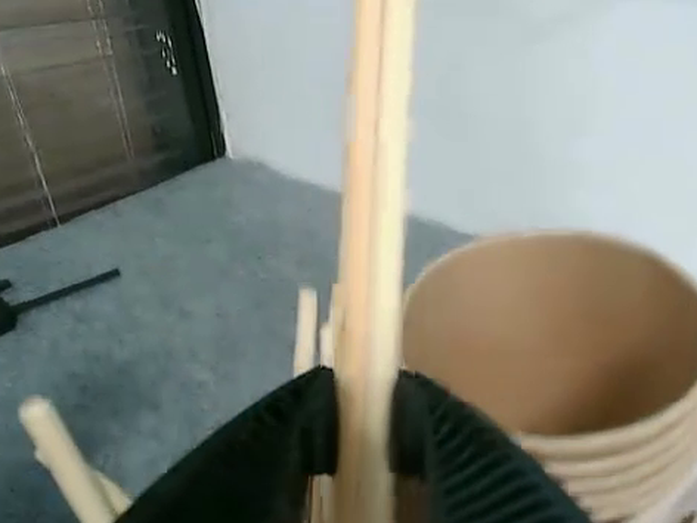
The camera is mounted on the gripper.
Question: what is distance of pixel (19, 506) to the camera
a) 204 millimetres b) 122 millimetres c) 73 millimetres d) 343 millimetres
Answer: d) 343 millimetres

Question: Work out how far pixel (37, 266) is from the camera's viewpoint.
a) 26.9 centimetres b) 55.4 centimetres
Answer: b) 55.4 centimetres

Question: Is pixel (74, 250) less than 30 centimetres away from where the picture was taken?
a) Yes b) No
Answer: b) No

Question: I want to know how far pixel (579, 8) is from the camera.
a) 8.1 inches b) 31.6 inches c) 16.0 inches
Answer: c) 16.0 inches

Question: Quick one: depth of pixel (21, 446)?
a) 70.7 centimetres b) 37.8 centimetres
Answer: b) 37.8 centimetres

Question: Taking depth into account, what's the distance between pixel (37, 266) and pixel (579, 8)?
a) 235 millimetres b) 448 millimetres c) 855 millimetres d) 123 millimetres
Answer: b) 448 millimetres

